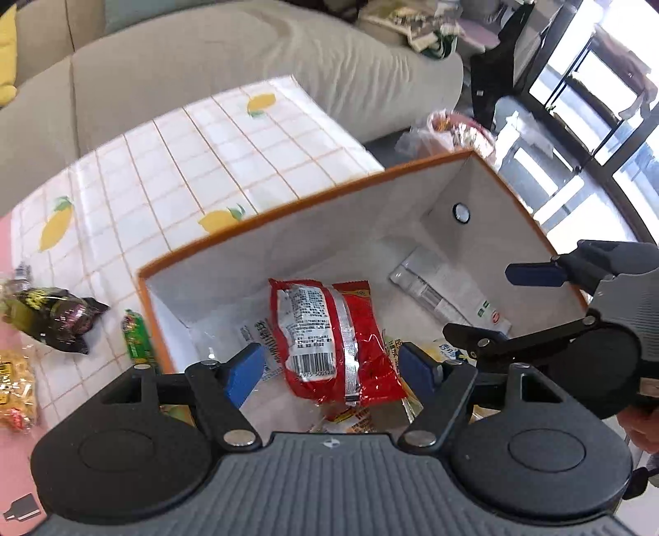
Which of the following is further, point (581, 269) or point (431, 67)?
point (431, 67)

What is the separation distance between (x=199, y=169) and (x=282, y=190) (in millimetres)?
106

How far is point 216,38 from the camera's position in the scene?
1.496ft

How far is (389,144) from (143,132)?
2.135 feet

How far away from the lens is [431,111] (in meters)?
0.77

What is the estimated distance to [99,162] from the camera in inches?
12.10

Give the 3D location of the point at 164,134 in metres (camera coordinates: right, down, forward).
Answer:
(-0.226, -0.193, 0.342)

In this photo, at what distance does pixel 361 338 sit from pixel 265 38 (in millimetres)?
609

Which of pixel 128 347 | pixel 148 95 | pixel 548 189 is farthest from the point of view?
pixel 548 189

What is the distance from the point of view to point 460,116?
2.470ft

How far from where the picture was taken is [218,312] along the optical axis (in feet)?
0.82

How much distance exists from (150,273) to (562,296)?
319 millimetres

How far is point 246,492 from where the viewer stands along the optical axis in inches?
1.73

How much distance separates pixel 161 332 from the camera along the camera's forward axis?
14.4 centimetres

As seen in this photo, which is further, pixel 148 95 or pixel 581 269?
pixel 148 95

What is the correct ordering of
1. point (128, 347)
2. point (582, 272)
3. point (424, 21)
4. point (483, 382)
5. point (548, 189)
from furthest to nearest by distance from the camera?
point (548, 189), point (424, 21), point (128, 347), point (582, 272), point (483, 382)

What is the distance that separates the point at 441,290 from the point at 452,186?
0.357ft

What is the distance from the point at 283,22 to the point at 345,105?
0.25 m

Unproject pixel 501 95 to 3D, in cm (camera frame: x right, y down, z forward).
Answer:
(64.5, -68.4, 88.2)

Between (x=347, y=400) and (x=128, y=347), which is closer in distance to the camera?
(x=347, y=400)

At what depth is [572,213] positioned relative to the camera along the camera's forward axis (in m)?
1.28

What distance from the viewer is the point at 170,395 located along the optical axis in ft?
0.28

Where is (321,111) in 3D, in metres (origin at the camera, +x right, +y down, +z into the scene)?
(-0.015, -0.250, 0.420)
